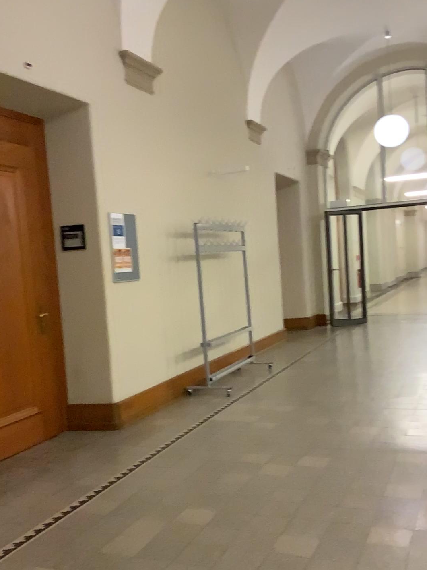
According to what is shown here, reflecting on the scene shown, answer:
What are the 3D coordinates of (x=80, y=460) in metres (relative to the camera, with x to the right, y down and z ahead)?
(-0.93, 1.23, 4.44)

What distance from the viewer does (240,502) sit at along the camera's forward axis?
3465 mm

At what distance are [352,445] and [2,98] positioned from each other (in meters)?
3.50

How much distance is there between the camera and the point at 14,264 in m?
4.89

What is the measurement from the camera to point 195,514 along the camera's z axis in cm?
334

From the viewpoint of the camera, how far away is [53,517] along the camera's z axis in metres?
3.42

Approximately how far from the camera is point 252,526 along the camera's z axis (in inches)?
124

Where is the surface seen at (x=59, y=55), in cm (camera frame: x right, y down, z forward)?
(-115, -171, 482)

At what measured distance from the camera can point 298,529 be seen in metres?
3.08

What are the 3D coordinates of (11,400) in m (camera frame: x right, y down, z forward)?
(-1.51, 0.86, 4.74)

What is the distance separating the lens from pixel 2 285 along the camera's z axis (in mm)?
4754

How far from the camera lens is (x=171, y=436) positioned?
4.92m

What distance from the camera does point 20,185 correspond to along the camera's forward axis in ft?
16.4
